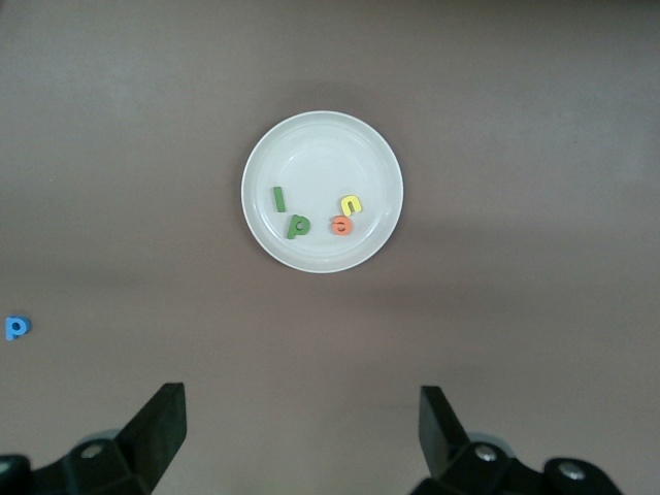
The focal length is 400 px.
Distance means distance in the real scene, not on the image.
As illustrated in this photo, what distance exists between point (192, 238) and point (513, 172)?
0.43 m

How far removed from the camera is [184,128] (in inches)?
18.99

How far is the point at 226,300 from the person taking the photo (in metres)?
0.54

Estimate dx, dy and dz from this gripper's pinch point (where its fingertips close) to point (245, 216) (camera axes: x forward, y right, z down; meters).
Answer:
(0.322, -0.095, -0.100)

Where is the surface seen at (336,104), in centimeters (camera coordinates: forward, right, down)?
(48.8, 0.5, -17.7)

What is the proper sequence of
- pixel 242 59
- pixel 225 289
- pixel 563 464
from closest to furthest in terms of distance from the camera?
pixel 563 464 → pixel 242 59 → pixel 225 289

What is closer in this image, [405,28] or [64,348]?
[405,28]

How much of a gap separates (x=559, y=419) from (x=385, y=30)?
2.046ft

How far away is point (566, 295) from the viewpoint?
1.878ft

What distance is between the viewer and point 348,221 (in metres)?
0.52

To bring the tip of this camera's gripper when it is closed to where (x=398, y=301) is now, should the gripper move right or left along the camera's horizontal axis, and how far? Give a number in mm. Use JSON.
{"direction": "right", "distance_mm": 103}

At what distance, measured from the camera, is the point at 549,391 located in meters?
0.61

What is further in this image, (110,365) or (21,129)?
(110,365)

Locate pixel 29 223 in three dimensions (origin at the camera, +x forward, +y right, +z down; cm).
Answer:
(49.7, -38.2, -3.3)

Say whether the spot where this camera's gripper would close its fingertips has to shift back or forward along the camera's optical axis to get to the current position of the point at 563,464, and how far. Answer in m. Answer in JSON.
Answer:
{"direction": "back", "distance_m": 0.066}

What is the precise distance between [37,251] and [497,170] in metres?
0.60

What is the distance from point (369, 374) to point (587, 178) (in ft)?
1.32

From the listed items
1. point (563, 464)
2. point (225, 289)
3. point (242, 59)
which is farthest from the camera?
point (225, 289)

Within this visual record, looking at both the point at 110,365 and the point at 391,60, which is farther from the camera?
the point at 110,365

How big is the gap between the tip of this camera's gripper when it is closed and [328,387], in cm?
44.1

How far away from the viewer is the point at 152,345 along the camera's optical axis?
0.55m

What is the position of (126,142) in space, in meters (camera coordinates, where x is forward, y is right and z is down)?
(0.482, -0.251, -0.129)

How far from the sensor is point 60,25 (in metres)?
0.45

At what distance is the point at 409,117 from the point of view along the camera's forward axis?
0.50 metres

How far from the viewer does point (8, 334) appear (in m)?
0.52

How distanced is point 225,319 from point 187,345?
67 millimetres

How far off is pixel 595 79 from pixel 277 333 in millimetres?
531
